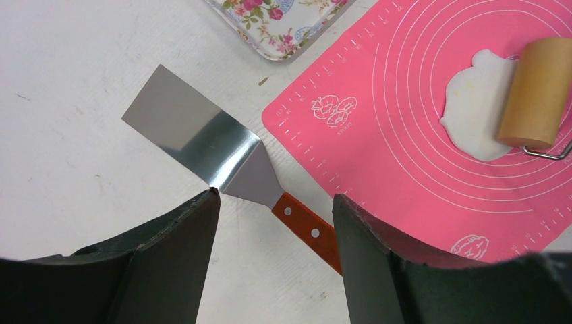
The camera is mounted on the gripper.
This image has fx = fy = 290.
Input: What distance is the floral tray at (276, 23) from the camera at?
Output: roughly 0.295 m
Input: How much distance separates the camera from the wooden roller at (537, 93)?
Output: roughly 0.256 m
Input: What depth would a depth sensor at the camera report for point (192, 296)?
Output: roughly 0.113 m
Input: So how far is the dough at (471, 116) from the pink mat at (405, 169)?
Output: roughly 0.085 m
